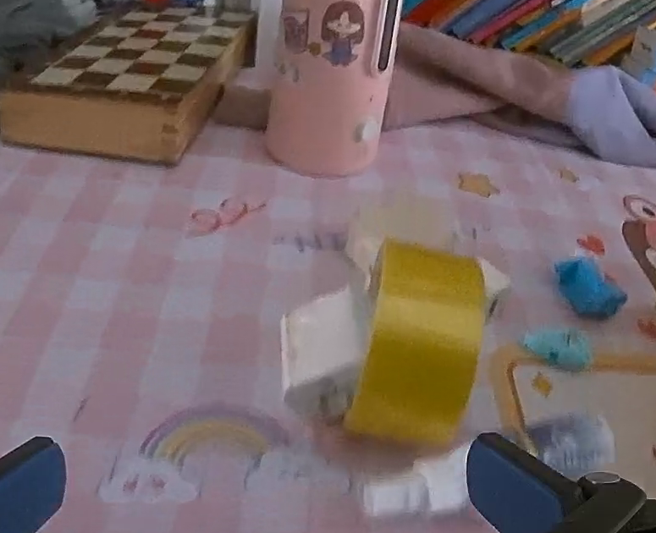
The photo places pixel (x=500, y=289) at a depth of 34.3 centimetres.
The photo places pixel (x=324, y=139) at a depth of 44.2 centimetres.
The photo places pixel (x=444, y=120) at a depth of 57.9 centimetres.
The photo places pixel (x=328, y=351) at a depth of 27.3 centimetres.
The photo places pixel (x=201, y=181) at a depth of 43.2 centimetres.
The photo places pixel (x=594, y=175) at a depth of 54.7 centimetres.
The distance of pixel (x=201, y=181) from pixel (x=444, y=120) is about 25.9 centimetres.
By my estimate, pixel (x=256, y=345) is 31.5 centimetres from the camera.
